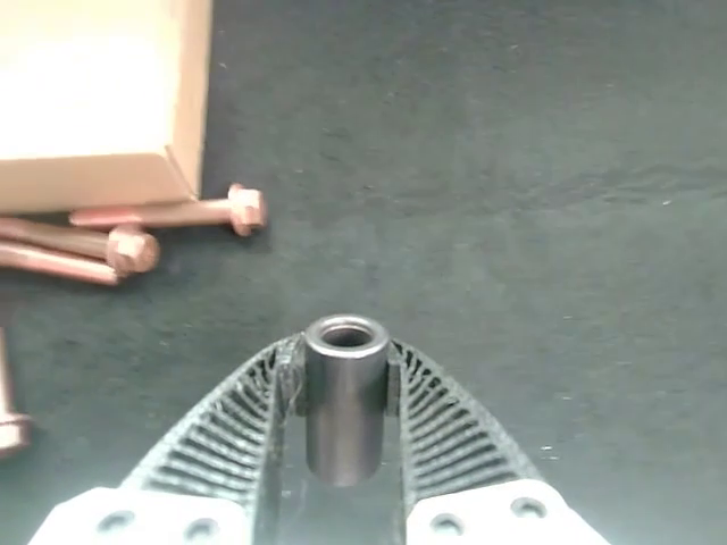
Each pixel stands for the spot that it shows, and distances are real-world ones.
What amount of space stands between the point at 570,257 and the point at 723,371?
7.2 cm

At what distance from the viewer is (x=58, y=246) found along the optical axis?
0.206m

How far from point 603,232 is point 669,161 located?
2.01 inches

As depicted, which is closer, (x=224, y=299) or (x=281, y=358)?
(x=281, y=358)

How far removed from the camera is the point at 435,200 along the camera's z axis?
0.228 meters

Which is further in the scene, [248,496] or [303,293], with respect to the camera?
[303,293]

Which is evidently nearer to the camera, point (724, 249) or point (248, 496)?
point (248, 496)

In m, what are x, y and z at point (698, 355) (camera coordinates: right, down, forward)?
(0.134, 0.036, 0.204)

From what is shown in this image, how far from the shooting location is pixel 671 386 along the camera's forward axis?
199mm

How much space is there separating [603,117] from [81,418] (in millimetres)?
258

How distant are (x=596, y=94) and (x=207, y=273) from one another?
20.1 centimetres

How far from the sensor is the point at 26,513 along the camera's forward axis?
179 millimetres

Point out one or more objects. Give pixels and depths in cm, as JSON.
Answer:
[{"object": "dark cylindrical metal sleeve", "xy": [343, 400], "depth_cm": 11.7}]

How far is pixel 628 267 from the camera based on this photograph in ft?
0.713

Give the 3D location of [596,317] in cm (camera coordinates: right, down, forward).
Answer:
(9.7, 2.1, 20.9)

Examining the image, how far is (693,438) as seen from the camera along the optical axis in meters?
0.192

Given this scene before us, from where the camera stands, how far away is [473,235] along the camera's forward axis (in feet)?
0.727

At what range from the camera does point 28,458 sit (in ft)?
0.609
